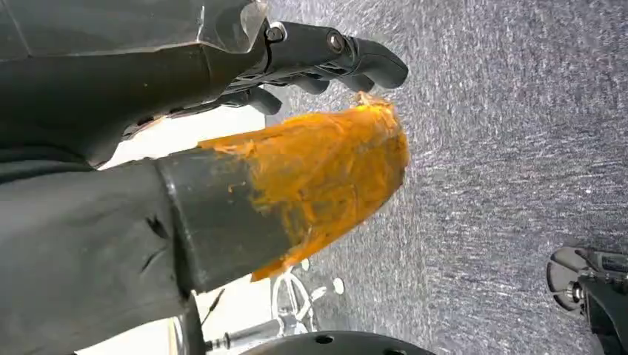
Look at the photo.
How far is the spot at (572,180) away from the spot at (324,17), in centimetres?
Just about 68.0 cm.

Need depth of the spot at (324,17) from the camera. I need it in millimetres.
835 mm, roughly.

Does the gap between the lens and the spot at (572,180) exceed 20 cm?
Yep

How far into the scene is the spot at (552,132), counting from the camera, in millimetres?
Looks like 441 mm.

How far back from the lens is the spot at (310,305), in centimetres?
Roughly 95.4 cm from the viewpoint.

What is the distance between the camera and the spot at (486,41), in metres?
The spot at (486,41) sits about 0.505 m away.

